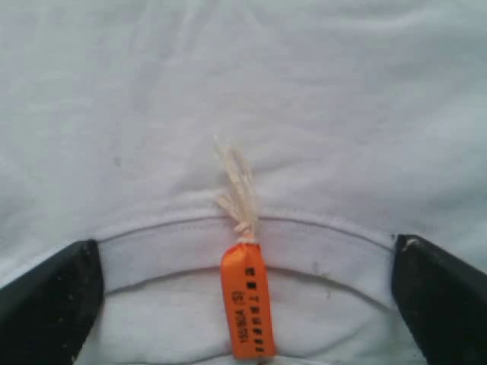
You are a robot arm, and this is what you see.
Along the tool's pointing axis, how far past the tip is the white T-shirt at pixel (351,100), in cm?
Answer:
1.5 centimetres
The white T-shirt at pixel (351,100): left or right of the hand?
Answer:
right
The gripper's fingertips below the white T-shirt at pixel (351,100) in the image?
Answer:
yes
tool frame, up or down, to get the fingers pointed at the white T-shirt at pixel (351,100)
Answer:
up
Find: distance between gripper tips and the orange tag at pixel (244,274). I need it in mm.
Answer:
10 millimetres
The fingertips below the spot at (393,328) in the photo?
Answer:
no
